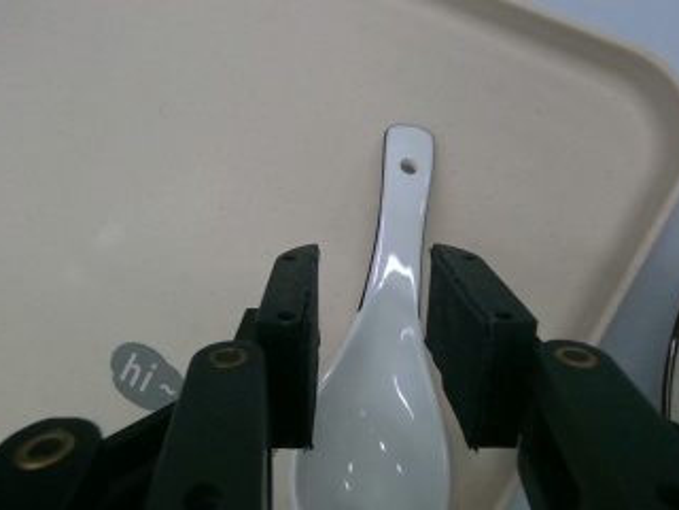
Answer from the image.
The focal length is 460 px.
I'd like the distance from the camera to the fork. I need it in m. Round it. Not in this picture
Kindly provide the distance between the surface at (204, 402) and the surface at (393, 409). I need it in m. Round it. ~0.06 m
